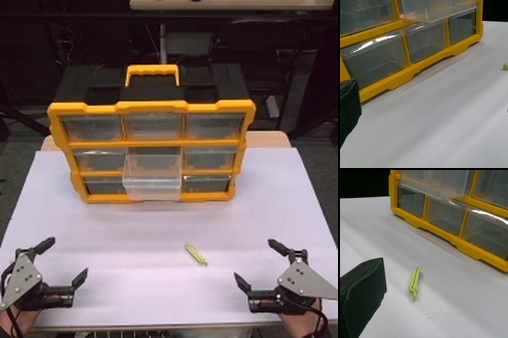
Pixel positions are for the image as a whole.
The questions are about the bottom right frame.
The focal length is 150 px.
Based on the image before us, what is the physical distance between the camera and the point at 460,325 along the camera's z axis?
195 mm

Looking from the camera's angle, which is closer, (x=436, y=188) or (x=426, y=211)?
(x=436, y=188)

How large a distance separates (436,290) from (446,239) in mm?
186

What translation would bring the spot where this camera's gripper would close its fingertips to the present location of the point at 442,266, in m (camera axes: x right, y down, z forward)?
(0.012, 0.018, 0.190)

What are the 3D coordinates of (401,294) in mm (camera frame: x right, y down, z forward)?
(-33, 60, 232)

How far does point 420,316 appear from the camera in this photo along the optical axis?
0.20 m

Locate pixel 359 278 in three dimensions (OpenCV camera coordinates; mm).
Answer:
(-27, 11, 70)

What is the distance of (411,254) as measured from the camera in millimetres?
323

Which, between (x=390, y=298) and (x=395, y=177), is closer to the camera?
(x=390, y=298)

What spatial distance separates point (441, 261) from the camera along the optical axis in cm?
31.2

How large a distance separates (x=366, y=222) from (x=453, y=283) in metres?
0.30

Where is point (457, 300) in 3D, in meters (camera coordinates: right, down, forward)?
(0.051, 0.072, 0.230)

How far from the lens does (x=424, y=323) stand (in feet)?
0.64

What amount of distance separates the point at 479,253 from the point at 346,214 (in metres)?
0.38

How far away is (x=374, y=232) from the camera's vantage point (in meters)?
0.39

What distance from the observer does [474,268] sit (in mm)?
302

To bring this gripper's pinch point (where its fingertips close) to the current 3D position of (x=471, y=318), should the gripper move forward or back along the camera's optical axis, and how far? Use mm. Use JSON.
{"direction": "forward", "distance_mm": 95}

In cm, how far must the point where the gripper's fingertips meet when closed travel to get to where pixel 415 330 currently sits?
12.0

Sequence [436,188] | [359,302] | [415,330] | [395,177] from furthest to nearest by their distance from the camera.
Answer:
[395,177], [436,188], [415,330], [359,302]

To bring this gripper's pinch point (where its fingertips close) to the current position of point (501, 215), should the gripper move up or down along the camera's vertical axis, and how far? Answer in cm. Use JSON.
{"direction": "up", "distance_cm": 7.8}

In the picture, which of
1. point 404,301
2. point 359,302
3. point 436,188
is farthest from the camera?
point 436,188

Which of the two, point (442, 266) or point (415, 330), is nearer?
point (415, 330)

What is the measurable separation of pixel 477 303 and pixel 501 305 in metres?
0.04

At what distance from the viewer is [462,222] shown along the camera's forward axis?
1.089ft

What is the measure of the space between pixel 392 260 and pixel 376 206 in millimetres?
320

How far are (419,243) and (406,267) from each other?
9.6 cm

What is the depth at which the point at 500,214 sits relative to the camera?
26.3 centimetres
